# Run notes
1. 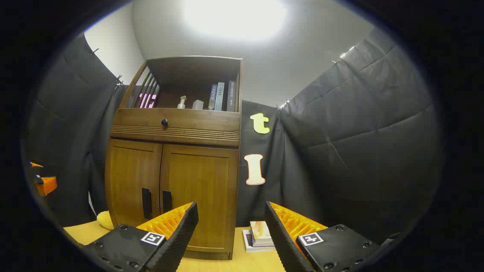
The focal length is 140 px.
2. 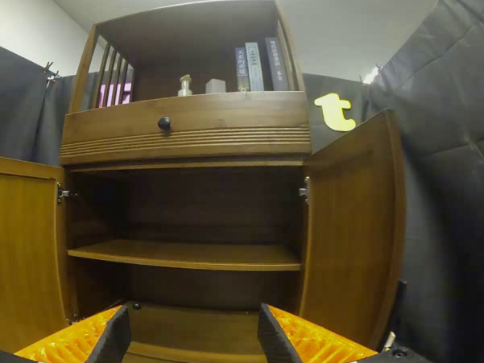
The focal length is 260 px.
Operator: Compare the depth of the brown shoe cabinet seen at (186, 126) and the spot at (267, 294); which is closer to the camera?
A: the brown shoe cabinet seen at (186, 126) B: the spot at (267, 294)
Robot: A
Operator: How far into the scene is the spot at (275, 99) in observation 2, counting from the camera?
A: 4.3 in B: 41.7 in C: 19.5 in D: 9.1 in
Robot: C
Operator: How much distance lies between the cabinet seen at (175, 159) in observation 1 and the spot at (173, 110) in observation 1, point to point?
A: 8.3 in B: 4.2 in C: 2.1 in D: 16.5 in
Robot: A
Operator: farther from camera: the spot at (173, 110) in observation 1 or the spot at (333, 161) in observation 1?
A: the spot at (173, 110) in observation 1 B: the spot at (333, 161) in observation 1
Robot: B
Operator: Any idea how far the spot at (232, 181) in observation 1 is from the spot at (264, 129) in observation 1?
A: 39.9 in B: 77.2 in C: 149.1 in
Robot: A
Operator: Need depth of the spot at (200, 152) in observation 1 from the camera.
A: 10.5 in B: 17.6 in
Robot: B
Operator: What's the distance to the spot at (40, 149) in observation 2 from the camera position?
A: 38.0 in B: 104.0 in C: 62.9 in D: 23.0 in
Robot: A
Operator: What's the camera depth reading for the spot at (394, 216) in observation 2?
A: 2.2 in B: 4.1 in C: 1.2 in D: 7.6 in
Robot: D
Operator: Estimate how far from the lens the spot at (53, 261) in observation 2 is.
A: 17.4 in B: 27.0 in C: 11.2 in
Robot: A
